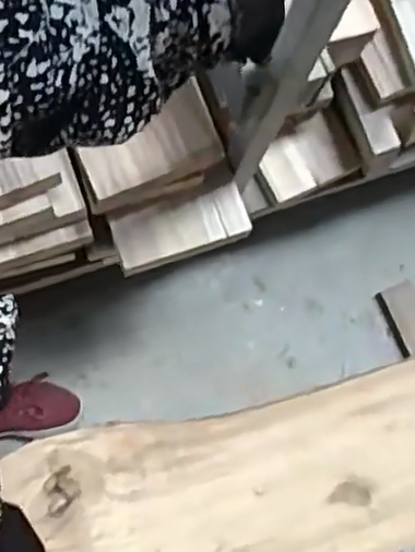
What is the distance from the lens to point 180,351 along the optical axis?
4.103 ft

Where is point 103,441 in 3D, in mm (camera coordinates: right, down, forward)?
(-174, 273, 1156)

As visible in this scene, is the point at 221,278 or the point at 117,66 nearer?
the point at 117,66

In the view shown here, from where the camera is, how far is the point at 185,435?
1169 mm

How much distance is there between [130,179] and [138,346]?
0.574 metres

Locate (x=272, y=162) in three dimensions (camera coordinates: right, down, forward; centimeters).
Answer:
(9.8, -17.3, 103.9)

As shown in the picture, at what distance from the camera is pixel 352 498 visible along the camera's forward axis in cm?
116.7

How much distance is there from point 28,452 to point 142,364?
0.789ft

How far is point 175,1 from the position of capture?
347 mm

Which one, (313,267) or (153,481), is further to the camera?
(313,267)

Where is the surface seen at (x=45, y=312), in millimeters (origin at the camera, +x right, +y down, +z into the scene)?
(-296, 66, 1250)

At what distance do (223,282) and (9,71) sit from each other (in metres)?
0.998

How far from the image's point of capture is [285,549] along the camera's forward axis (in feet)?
3.773

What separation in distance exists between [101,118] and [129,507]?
906 millimetres

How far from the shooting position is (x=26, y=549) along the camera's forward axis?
2.374 ft

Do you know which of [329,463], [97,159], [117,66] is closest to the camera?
[117,66]

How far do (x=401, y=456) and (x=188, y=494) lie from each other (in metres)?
0.359

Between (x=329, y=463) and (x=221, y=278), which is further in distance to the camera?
(x=221, y=278)

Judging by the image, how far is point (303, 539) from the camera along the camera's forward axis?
1150 millimetres

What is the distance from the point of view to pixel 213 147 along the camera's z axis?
29.57 inches

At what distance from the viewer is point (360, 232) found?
1.343 meters

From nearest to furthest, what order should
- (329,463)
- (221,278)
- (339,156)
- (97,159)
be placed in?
(97,159) < (339,156) < (329,463) < (221,278)
